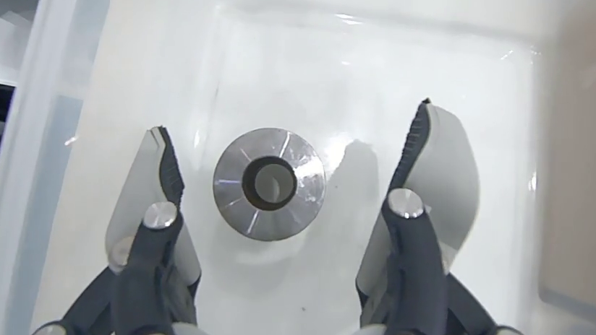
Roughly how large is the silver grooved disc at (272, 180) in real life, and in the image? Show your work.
True size ≈ 3.7 cm
Edge pixels: (229, 224), (309, 145)
Apparent size = sqrt((309 - 229)^2 + (224 - 145)^2) = 112 px
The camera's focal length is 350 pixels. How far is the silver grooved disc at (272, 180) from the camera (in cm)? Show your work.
Depth = focal length * true size / apparent size = 350 * 3.7 / 112 = 11.6 cm
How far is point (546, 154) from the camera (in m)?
0.163
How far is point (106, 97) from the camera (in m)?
0.163
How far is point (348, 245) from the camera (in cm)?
16.2
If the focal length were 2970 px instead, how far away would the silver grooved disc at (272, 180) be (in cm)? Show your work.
Depth = focal length * true size / apparent size = 2970 * 3.7 / 112 = 98.1 cm
